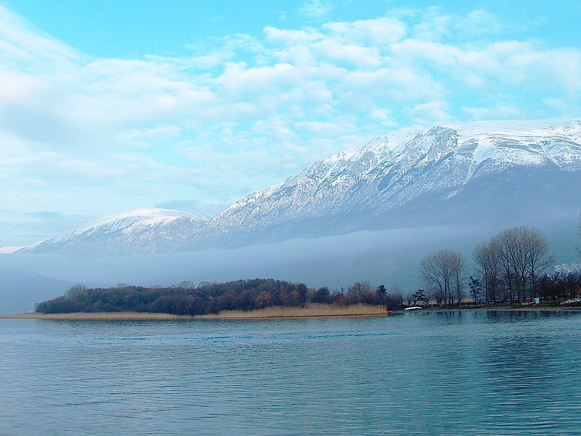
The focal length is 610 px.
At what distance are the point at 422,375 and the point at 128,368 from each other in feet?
59.9

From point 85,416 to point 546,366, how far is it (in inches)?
824

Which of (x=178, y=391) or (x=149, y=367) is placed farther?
(x=149, y=367)

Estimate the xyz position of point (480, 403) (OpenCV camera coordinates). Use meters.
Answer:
(6.56, 6.44, 21.11)

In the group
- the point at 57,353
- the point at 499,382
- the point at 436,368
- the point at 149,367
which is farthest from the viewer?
the point at 57,353

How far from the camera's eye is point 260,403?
23440mm

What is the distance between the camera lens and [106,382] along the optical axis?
31.4 m

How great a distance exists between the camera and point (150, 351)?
49244 millimetres

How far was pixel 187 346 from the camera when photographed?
176ft

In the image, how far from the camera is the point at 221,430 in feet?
62.0

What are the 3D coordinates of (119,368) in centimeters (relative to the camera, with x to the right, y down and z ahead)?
(-1040, 916, 3742)

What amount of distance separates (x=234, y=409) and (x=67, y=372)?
18456mm

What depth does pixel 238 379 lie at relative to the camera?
30902 mm

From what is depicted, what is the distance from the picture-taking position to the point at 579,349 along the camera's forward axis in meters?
35.2

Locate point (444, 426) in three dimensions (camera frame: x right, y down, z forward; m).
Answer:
(4.52, 6.14, 17.94)

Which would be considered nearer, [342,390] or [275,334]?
[342,390]

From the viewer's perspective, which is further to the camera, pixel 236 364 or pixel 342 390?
pixel 236 364

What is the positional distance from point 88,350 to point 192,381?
25.8 meters

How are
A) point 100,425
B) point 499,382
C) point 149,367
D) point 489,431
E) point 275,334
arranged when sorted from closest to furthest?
point 489,431 → point 100,425 → point 499,382 → point 149,367 → point 275,334

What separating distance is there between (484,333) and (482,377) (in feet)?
93.6

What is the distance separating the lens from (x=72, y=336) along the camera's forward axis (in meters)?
74.6

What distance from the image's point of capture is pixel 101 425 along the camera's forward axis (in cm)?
2063

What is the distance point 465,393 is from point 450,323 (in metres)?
55.1
